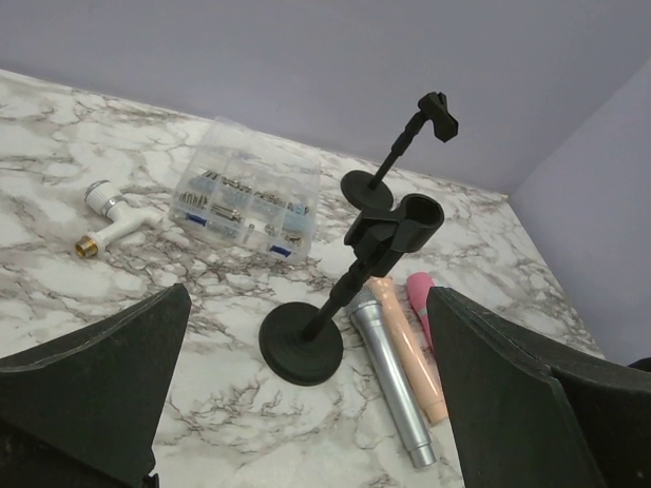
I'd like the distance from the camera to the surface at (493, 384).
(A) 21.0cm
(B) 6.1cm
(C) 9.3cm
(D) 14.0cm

(C)

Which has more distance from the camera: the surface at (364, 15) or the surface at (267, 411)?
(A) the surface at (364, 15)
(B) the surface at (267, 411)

(A)

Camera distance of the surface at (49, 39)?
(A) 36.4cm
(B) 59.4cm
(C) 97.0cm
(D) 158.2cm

(B)

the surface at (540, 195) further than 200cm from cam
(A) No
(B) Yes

(A)

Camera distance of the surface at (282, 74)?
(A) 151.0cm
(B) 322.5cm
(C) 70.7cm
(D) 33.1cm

(C)

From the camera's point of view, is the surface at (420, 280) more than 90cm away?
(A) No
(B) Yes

(A)

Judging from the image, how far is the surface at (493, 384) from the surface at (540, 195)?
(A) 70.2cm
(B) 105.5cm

(B)

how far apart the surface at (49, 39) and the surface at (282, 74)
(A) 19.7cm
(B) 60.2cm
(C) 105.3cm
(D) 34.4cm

(D)

